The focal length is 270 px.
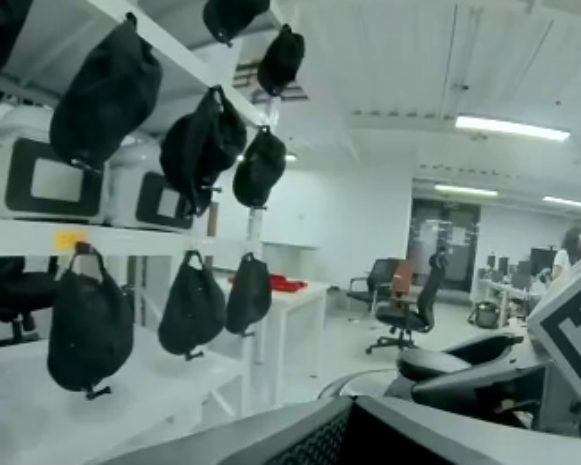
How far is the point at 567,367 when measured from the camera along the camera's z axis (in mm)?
97

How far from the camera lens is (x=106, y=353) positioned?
1.317 ft

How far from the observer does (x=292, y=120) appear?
13.984 feet

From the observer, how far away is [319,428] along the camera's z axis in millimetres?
73

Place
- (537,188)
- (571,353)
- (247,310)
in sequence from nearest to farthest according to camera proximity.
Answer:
(571,353)
(247,310)
(537,188)

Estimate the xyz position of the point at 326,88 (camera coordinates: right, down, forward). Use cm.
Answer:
(35.0, -162.7, 288.7)

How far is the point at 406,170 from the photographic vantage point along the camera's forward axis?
4.268m

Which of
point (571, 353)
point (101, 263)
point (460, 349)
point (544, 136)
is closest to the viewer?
point (571, 353)

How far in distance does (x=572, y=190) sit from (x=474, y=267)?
8.006 feet

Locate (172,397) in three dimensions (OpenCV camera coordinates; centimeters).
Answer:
(-32.6, 41.8, 62.6)

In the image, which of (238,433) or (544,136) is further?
(544,136)

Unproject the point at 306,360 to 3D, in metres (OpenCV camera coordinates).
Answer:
(0.118, 1.173, 2.325)

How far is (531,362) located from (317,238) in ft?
14.904

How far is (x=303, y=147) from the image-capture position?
4.967 metres

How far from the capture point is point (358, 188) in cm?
451.6

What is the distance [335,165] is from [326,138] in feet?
1.609

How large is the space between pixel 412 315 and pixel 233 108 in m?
2.436

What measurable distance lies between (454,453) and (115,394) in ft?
2.659

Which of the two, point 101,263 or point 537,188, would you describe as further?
point 537,188

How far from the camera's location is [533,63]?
1.615m

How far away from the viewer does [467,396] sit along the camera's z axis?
6.09 inches

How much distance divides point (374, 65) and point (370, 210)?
2422 mm

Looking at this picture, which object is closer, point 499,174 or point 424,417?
point 424,417
